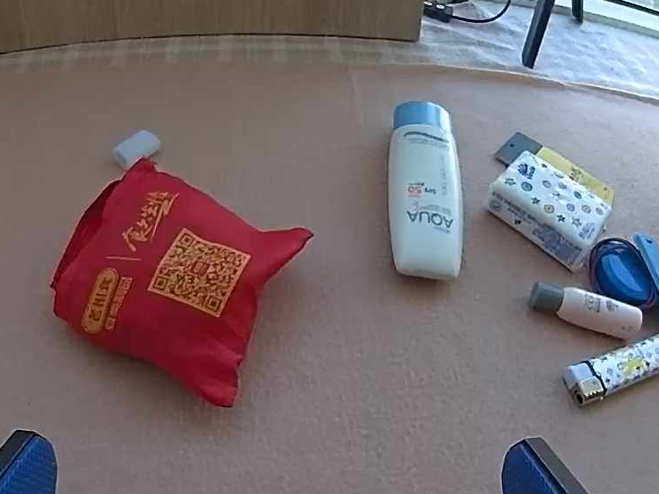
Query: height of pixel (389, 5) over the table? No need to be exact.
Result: Around 34 millimetres
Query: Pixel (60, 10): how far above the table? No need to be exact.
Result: Around 36 millimetres
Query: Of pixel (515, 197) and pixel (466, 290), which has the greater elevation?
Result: Pixel (515, 197)
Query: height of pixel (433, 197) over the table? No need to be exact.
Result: Around 26 millimetres
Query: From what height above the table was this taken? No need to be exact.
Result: Around 240 millimetres
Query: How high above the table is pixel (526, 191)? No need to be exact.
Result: Around 28 millimetres
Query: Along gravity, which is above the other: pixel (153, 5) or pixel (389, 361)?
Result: Pixel (153, 5)
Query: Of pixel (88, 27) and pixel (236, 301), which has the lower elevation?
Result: Pixel (88, 27)
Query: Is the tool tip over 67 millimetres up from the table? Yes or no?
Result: Yes
